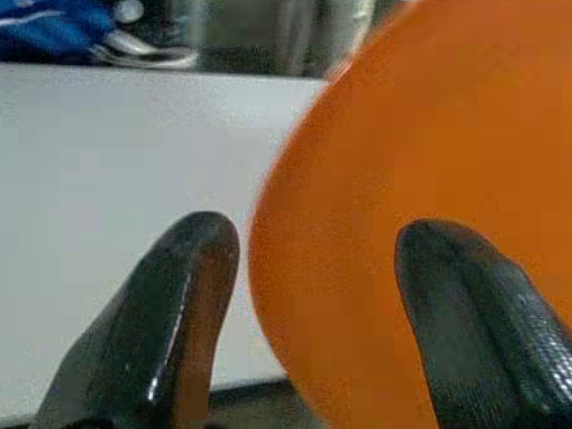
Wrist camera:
Q1. Tell me how far into the scene point (465, 343) sits, measured from the camera.
A1. Its depth is about 7.4 cm.

Q2. Tell me how far into the scene point (161, 247) sits, measured from the camera.
A2. Its depth is about 8.2 cm.

Q3. Tell me how far into the scene point (473, 384) sits, measured from the camera.
A3. Its depth is about 7.1 cm.

Q4. Tell me how far into the scene point (17, 1) sits, measured from the camera.
A4. Its depth is about 78.2 cm.

Q5. Tell me how far into the scene point (124, 18) sits, measured from the camera.
A5. Its depth is about 108.7 cm.

Q6. Tell me how far into the scene point (85, 81) sits, measured from the camera.
A6. Its depth is about 75.5 cm.

Q7. What distance separates point (199, 367) from the camera?
A7. Its depth is about 7.4 cm.

